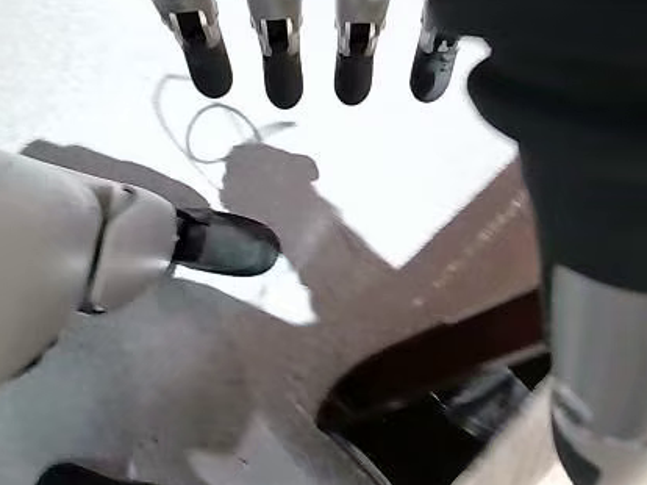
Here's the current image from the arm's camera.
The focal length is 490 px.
Question: Compute the depth of the spot at (296, 421) in camera coordinates.
(a) 27.8 cm
(b) 113.9 cm
(c) 56.3 cm
Answer: c

Question: Could you estimate how far the spot at (180, 155) is from the camera?
(a) 53.4 cm
(b) 33.6 cm
Answer: a

Question: How far does the spot at (72, 274) lie from the point of view of this shot?
(a) 12.8 cm
(b) 22.4 cm
(c) 39.1 cm
Answer: b

Question: Is the distance from the camera to the spot at (622, 154) greater than the distance to the spot at (221, 182)?
(a) No
(b) Yes
Answer: a

Question: Is the spot at (502, 202) in excess of 20 cm from the lens?
(a) No
(b) Yes
Answer: b

Question: Give me the depth of the spot at (297, 133).
(a) 36.1 cm
(b) 55.5 cm
Answer: b

